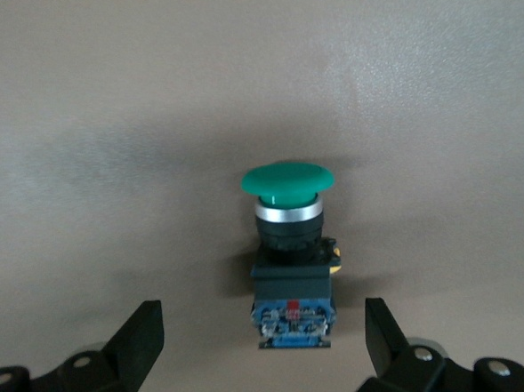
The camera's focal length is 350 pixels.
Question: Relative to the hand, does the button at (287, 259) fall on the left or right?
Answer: right

